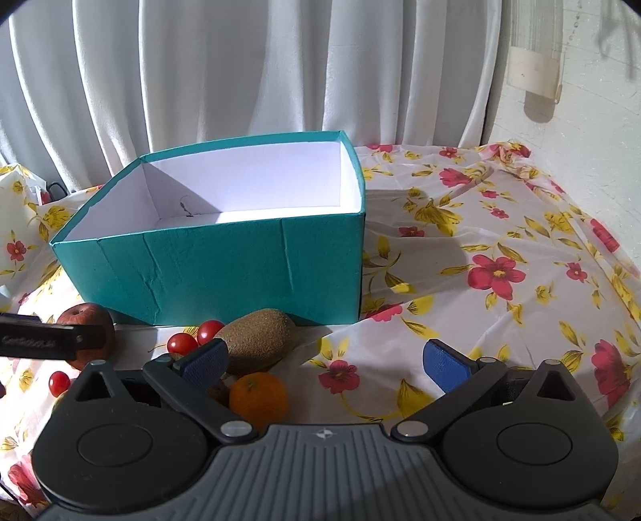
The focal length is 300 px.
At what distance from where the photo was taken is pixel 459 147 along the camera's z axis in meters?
0.606

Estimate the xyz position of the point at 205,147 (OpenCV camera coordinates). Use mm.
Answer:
(-154, -159, 343)

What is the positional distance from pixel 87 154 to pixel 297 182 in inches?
19.45

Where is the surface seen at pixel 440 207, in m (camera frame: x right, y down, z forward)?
(0.167, -0.091, 0.404)

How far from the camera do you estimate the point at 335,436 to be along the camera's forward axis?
5.4cm

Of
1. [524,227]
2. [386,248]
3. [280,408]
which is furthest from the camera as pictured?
[524,227]

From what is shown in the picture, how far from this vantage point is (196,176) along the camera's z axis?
36.9 cm

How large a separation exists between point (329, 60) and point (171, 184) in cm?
35.1

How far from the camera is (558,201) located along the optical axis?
39.9 centimetres

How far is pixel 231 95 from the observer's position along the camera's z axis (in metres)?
0.458

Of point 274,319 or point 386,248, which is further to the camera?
point 386,248

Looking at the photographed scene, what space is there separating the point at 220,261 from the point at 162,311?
3.70 inches

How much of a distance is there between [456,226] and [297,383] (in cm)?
27.7

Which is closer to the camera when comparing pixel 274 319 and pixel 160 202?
pixel 274 319

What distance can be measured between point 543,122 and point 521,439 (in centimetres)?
62.1

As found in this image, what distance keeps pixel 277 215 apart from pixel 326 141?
118 millimetres

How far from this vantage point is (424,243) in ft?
1.095

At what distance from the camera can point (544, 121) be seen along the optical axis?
40.8 cm

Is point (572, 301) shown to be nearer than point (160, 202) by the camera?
Yes

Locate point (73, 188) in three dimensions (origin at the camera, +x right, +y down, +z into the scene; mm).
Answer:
(-541, -177, 458)

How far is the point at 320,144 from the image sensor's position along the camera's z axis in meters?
0.346

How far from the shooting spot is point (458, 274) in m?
0.297

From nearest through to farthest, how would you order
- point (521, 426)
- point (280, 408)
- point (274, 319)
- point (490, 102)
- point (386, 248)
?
point (521, 426), point (280, 408), point (274, 319), point (386, 248), point (490, 102)
